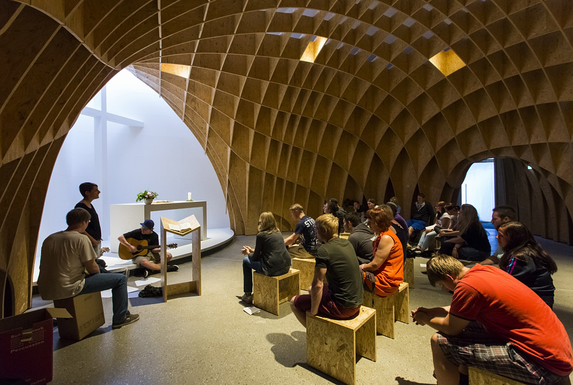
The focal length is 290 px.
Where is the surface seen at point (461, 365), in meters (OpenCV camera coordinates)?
(1.59, 1.57, 2.60)

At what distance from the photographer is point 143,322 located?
4.66 metres

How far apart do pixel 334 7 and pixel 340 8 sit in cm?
20

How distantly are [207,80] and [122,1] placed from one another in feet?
23.3

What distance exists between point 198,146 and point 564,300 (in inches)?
654

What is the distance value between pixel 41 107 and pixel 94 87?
246 centimetres

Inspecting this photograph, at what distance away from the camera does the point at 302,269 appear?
20.0 ft

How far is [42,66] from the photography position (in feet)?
12.6

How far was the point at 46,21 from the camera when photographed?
3.33 m

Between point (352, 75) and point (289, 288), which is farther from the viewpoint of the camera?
point (352, 75)

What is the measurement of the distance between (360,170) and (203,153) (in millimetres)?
9252

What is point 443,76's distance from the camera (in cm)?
1044

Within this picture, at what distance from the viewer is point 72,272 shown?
3838 millimetres

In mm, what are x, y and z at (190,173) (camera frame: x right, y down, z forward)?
(-5704, -1134, 17047)

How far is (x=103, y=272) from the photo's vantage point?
5188 mm

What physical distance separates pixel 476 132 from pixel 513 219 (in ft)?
27.1

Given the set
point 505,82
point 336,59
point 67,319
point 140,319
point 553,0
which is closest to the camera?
point 67,319

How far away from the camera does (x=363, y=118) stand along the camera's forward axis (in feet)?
45.5

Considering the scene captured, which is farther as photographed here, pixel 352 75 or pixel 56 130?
pixel 352 75

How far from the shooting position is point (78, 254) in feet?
12.8

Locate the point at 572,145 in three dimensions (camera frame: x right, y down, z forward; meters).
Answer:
(8.70, -1.43, 8.69)

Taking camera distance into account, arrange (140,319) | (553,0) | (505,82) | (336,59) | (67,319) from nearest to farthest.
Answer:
(67,319) < (140,319) < (553,0) < (505,82) < (336,59)

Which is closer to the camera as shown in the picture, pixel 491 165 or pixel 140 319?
pixel 140 319
